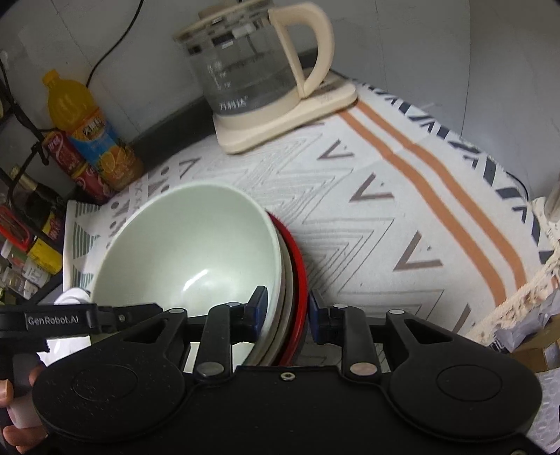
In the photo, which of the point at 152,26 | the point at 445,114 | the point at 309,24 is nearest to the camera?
the point at 309,24

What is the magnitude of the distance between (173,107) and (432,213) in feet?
1.576

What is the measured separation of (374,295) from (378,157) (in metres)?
0.164

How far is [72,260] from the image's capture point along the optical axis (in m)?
0.326

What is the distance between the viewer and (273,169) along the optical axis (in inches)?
12.57

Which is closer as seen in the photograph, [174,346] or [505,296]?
[174,346]

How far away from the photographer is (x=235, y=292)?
17.9 cm

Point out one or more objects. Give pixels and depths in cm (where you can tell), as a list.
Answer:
- red dish (298, 277)
- red can (67, 158)
- orange juice bottle (88, 133): 31.6 cm
- wire rack (21, 217)
- green bowl (189, 252): 18.9 cm

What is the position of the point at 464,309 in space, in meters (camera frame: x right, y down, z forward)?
(0.147, 0.065, 0.173)

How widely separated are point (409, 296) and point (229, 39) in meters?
0.332

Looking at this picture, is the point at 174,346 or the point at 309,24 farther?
the point at 309,24

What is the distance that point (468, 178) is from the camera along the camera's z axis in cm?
22.7

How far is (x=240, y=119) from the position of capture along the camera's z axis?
1.098 feet

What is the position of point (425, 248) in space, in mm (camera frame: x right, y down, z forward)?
(123, 15, 210)

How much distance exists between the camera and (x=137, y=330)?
7.2cm

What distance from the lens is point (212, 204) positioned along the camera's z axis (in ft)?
0.556

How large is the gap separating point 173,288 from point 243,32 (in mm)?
289

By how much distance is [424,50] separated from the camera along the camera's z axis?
1.678 feet
